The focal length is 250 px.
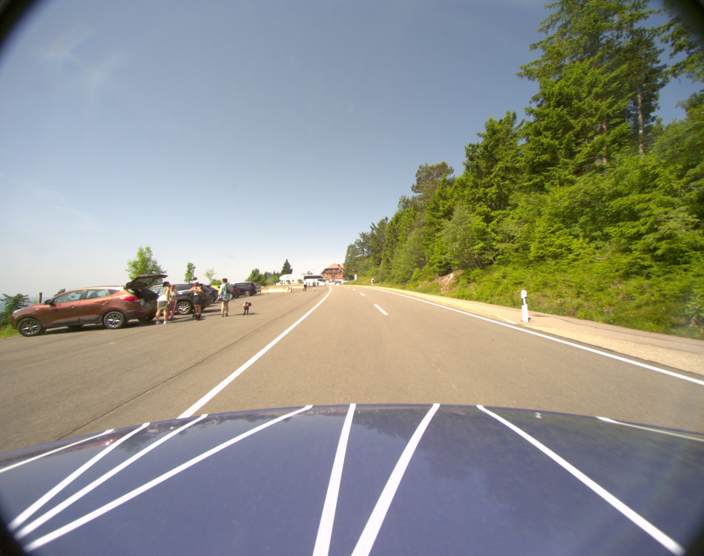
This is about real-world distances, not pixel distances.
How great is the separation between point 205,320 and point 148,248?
13592mm

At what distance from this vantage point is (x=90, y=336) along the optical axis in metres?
8.90

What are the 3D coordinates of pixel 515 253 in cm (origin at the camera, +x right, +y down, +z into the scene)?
(1156, -191, 1768)

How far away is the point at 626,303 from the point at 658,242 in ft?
7.75

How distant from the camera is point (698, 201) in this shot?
7.84 metres

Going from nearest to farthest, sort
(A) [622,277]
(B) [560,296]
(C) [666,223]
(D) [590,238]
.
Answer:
(C) [666,223] → (A) [622,277] → (B) [560,296] → (D) [590,238]

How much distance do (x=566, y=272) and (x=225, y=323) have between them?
1498 centimetres

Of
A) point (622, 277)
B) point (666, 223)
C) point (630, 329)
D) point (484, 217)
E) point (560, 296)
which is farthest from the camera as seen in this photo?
point (484, 217)

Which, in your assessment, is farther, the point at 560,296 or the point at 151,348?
the point at 560,296

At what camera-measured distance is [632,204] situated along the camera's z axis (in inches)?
372

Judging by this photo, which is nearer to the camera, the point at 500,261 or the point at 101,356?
the point at 101,356

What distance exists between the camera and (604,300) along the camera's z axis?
8743 millimetres

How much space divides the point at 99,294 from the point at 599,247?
22017mm

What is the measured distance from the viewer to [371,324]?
28.8 feet

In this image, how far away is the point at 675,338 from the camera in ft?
20.9

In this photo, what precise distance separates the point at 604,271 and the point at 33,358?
57.8 feet

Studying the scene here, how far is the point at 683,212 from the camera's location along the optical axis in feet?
23.8

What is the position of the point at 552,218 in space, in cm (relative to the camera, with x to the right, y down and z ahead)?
(1090, -342, 1353)

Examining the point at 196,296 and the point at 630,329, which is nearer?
the point at 630,329

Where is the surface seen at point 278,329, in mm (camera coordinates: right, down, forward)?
(-2548, 1650, 8405)

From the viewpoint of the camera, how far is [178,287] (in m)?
12.6

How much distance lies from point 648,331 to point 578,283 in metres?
3.43

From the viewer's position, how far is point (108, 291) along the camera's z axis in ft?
30.5
